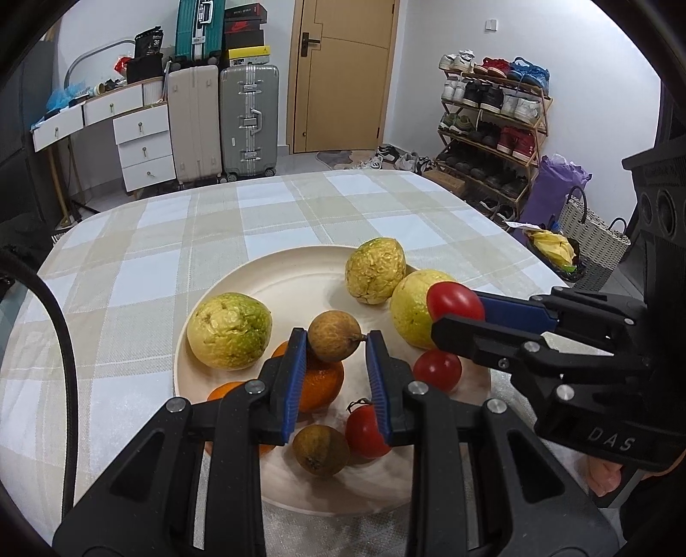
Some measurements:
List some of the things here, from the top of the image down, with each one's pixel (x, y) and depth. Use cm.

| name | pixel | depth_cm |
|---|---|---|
| shoe | [463, 62] | 102.4 |
| shoe | [445, 63] | 113.9 |
| gray suitcase | [193, 92] | 102.5 |
| gray suitcase | [249, 93] | 116.6 |
| shoe | [492, 100] | 98.3 |
| shoe | [528, 112] | 85.3 |
| white drawer cabinet | [146, 122] | 98.5 |
| shoe | [507, 140] | 105.4 |
| white drawer cabinet | [147, 148] | 108.8 |
| shoe | [524, 150] | 99.4 |
| white drawer cabinet | [139, 176] | 115.5 |
| beige round plate | [296, 285] | 21.0 |

